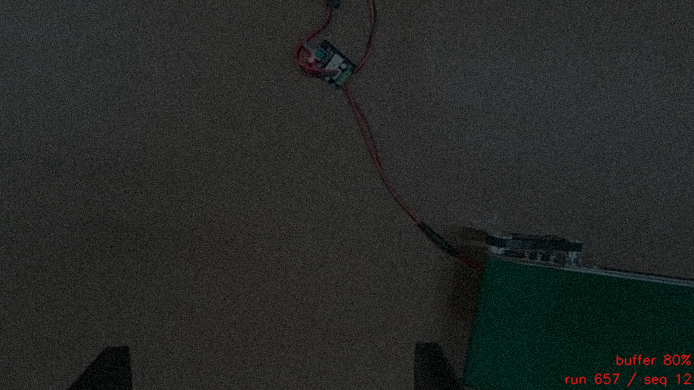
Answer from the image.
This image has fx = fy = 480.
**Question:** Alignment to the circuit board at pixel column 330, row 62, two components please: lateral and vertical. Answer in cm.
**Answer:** Right: 3.7 cm; up: 15.5 cm

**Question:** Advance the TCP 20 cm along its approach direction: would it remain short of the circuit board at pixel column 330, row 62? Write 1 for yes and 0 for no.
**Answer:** 1

